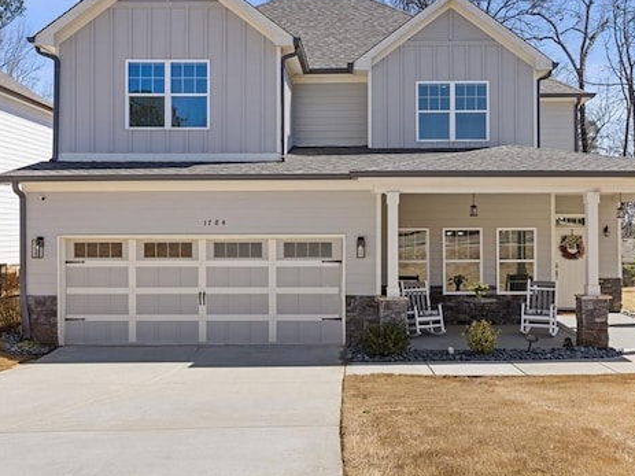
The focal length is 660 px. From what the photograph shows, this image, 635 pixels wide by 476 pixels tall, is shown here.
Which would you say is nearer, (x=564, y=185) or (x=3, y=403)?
(x=3, y=403)

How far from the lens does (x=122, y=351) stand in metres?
11.7

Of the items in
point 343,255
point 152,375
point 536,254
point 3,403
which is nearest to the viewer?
point 3,403

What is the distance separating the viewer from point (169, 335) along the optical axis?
12.3 metres

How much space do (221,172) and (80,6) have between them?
4.35 metres

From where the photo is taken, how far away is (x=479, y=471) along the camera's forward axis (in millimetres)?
5175

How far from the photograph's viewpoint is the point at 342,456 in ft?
19.2

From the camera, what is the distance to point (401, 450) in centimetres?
577

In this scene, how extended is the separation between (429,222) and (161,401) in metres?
8.08

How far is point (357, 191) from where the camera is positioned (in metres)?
11.9

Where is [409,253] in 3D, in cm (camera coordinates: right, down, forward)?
(205, 33, 1459)

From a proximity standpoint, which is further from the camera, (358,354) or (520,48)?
(520,48)

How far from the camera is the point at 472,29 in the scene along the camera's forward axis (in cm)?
1392

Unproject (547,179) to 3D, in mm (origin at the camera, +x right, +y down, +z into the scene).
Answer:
(3903, -999, 10965)

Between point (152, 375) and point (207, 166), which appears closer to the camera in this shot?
point (152, 375)

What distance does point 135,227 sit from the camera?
12.1m

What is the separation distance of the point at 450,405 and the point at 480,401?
0.47 metres

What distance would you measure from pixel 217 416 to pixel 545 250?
9444 millimetres

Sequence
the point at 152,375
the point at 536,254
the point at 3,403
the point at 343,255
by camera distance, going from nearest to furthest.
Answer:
the point at 3,403, the point at 152,375, the point at 343,255, the point at 536,254

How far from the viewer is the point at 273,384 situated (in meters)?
9.05

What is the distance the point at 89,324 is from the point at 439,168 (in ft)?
22.8

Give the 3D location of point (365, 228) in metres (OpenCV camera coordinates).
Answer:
(0.87, -0.17, 11.85)

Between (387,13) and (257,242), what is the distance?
8309mm
